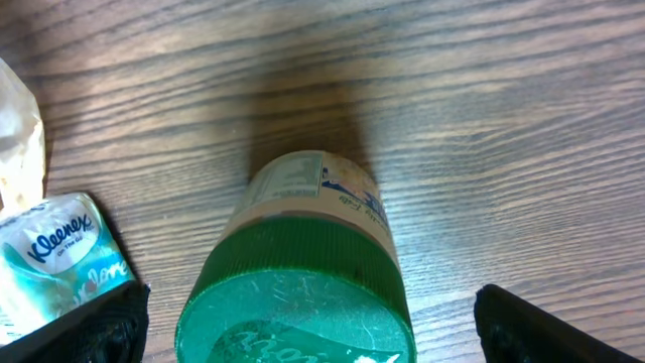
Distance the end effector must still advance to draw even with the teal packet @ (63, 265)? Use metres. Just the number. 0.041
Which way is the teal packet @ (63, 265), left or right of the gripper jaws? left
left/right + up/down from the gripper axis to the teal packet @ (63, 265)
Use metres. 0.113 left; 0.022 down
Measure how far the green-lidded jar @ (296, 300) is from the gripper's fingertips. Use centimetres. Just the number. 1.7
